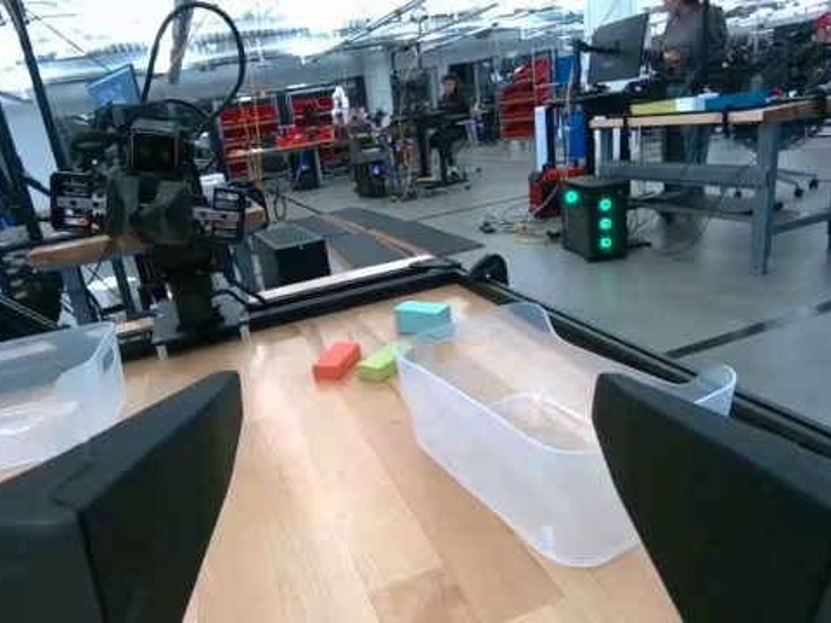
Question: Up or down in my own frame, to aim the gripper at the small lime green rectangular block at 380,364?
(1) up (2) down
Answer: 2

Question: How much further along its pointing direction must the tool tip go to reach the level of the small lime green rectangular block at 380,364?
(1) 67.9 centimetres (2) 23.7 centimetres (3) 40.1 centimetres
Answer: 3

